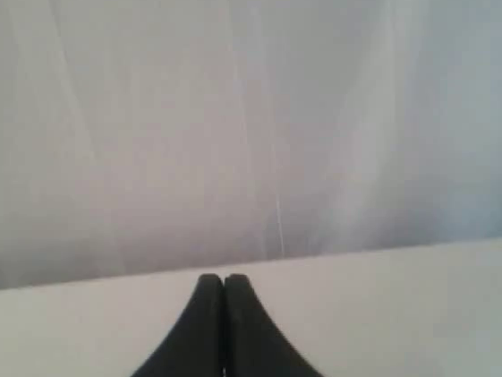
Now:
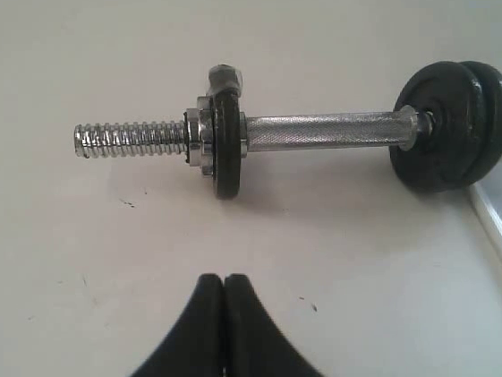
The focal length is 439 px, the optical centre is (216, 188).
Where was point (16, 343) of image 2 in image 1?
out of view
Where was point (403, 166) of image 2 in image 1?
out of view
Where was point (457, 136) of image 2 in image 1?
out of view
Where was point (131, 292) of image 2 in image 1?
out of view
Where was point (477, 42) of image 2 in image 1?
[460, 312]
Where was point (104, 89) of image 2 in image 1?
out of view
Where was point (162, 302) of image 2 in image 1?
out of view
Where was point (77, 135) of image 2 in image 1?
out of view
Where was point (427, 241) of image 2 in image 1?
out of view
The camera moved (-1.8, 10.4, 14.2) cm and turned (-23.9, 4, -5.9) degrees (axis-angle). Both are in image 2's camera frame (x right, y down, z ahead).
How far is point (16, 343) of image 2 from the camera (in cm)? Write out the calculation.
Same point in image 1: out of view, so can't triangulate
Estimated depth ≈ 24.2 cm
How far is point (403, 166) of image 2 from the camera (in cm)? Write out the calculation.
Same point in image 1: out of view, so can't triangulate
Estimated depth ≈ 33.5 cm
